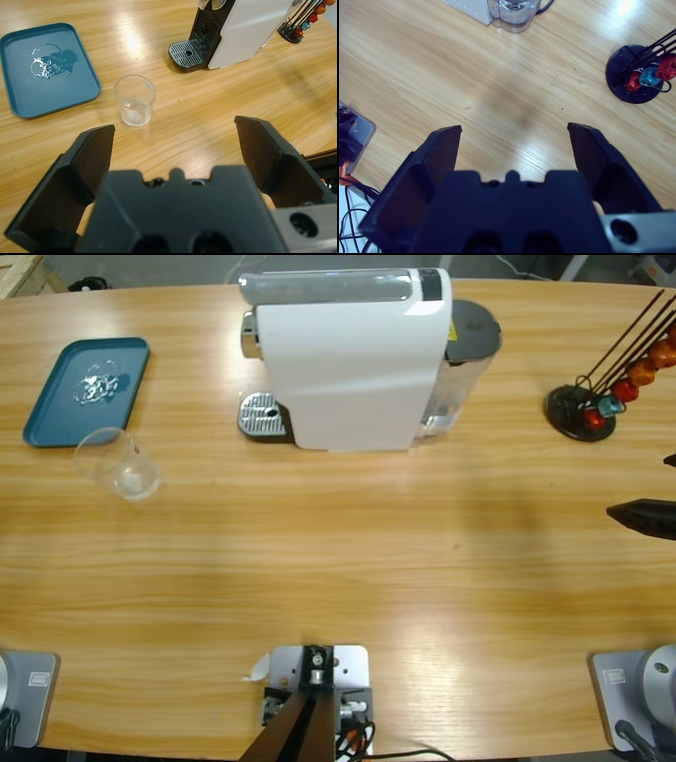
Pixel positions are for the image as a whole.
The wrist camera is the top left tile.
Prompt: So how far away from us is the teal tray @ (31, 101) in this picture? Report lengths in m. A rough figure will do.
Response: Approximately 0.31 m

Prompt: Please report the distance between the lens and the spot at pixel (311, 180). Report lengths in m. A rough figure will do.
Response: Approximately 0.06 m

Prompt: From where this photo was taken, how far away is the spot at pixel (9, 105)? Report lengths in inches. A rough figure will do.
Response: Approximately 12 in

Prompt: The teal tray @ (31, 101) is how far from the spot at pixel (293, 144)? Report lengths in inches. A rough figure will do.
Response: Approximately 25 in

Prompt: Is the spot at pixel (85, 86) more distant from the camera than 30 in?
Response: No

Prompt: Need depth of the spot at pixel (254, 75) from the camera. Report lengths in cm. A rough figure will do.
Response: Approximately 47 cm

